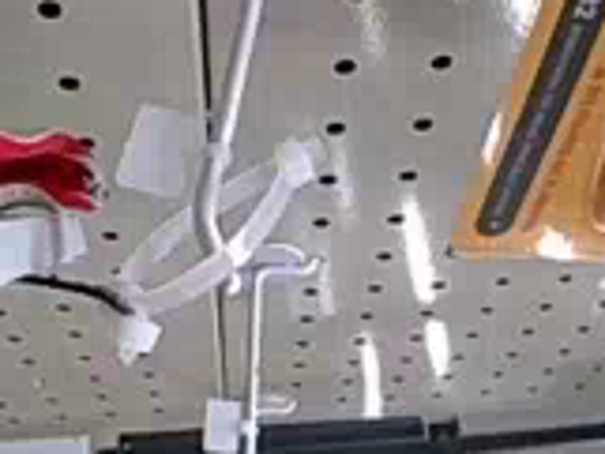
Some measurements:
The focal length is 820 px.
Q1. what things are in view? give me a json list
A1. ["pegboard", "metal hooks", "white plastic strap loop", "orange package", "red object", "white tags"]

Q2. Please tell me the depth of the hook at <238, 65> as seen from the camera. Give it in m. A rough figure will do. Digits only.
A2. 0.17

Q3. Estimate depth: point <50, 388>. Give it in m. A rough figure will do. Digits only.
A3. 0.43

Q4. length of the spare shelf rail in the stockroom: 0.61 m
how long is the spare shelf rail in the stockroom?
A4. 0.61 m

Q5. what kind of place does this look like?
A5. a store display with a pegboard

Q6. how far apart point <16, 13> and the hook at <238, 65>
Give it in m. A rough figure will do. Digits only.
A6. 0.08

Q7. What's the range from the camera to point <178, 388>? Give it in m. A rough figure will do. Digits only.
A7. 0.45

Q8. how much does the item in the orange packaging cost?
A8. i can't tell its price from the photo.

